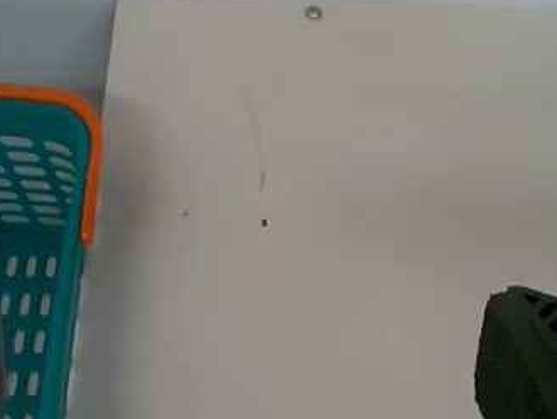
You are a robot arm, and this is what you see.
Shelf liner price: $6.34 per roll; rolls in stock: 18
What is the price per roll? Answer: $6.34 per roll
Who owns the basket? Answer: I can't tell who owns it from the photo.
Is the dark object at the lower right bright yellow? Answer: No, it's dark, nearly black.
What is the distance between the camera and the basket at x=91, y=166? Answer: About 43.3cm
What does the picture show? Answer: A teal perforated basket with an orange rim sits at the left of a mostly bare, pale surface with a few small marks, and a dark object is at the lower right.
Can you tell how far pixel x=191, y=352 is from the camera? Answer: About 44.0cm
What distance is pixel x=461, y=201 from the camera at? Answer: About 51.1cm
